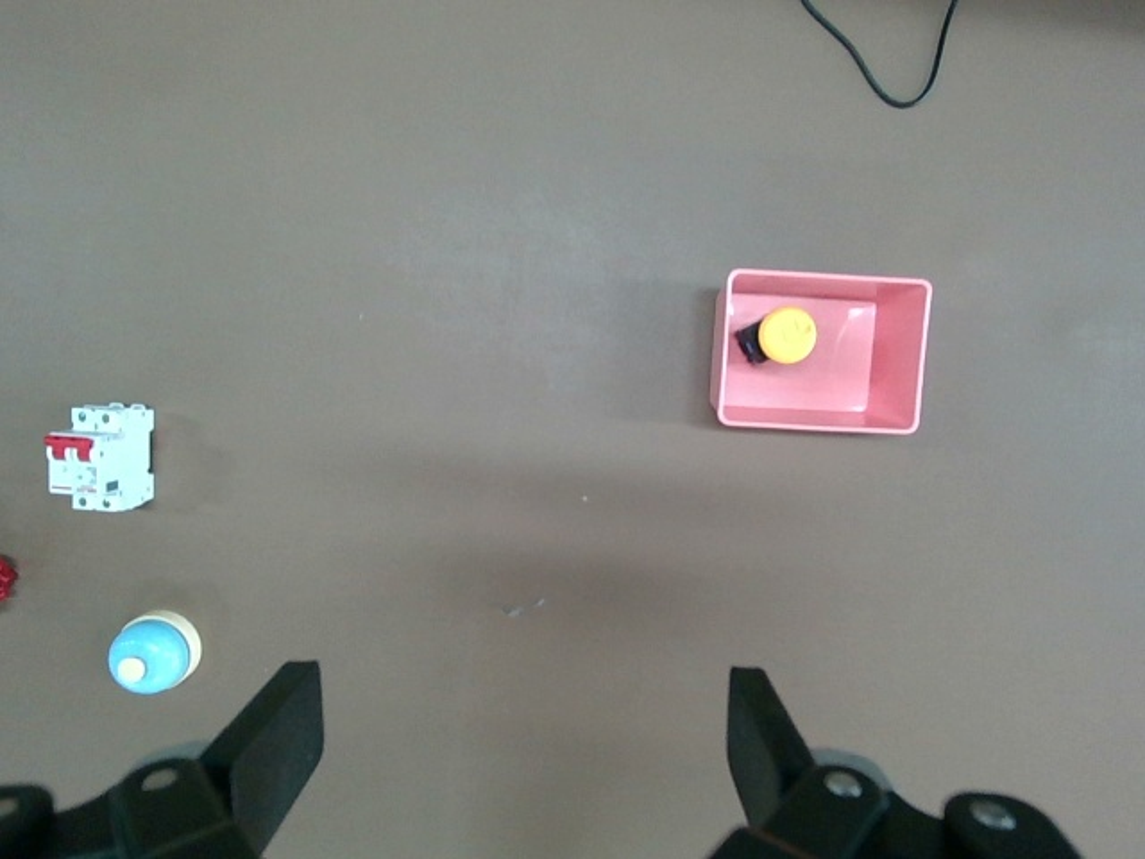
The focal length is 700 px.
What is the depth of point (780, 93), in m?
0.53
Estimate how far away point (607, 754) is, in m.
0.59
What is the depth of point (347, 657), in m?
0.58
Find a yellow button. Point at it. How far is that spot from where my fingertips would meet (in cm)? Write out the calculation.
Where the fingertips would meet: at (531, 684), depth ~ 16.4 cm
Yellow button: at (789, 331), depth ~ 47.4 cm
Forward = object depth - fingertip depth = 47.4 - 16.4 = 31.0 cm
Right of the fingertips ~ 15.7 cm
Down from the fingertips ~ -12.9 cm
Total distance = sqrt(forward**2 + right**2 + down**2) = sqrt(31.0**2 + 15.7**2 + (-12.9)**2) = 37.1 cm
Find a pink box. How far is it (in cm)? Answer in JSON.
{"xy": [861, 380], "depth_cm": 55.6}
